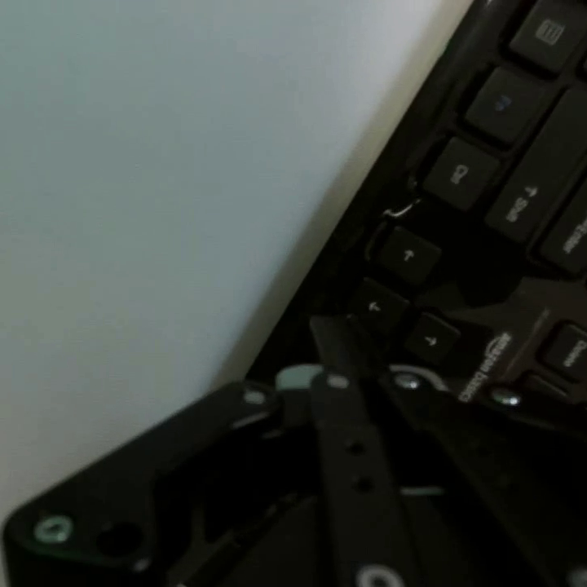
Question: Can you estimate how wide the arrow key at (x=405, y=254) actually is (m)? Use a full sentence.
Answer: The arrow key at (x=405, y=254) has a width of 0.017 metres.

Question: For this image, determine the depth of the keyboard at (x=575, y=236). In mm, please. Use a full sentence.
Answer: In this image, the depth of the keyboard at (x=575, y=236) is roughly 181 millimetres.

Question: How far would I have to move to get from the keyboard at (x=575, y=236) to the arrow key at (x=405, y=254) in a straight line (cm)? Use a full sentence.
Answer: The arrow key at (x=405, y=254) lies at a distance from the keyboard at (x=575, y=236) of about 5.0 centimetres.

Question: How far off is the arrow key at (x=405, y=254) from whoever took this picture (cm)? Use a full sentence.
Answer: The arrow key at (x=405, y=254) has a depth from the camera of 19.0 centimetres.

